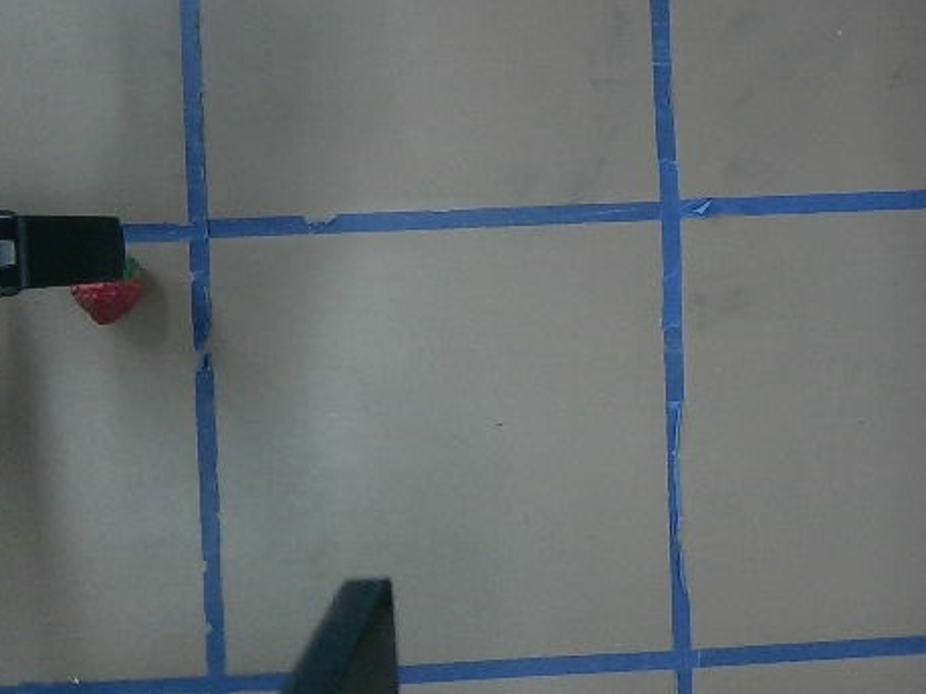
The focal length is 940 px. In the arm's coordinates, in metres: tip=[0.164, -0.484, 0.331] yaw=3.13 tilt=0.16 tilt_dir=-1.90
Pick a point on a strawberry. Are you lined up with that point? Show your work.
Strawberry: pixel (107, 299)
Spot straight below the gripper: (603, 396)
Offset right in the picture ≈ -0.243 m
Offset up in the picture ≈ 0.057 m
Picture right, in the arm's axes = (cos(yaw), sin(yaw)) = (cos(3.13), sin(3.13)) = (-1.000, 0.012)
Picture up, in the arm's axes = (-sin(yaw), cos(yaw)) = (-0.012, -1.000)
Move = offset right * picture right + offset up * picture up = -0.243 * (-1.000, 0.012) + 0.057 * (-0.012, -1.000) = (0.242, -0.060) m
Target = tip + move = (0.164, -0.484) + (0.242, -0.060) = (0.406, -0.544) m
Distance to move = sqrt(0.242^2 + (-0.060)^2) = 0.249 m
Lined up (within 0.02 m)? 0.249 >= 0.02, so no
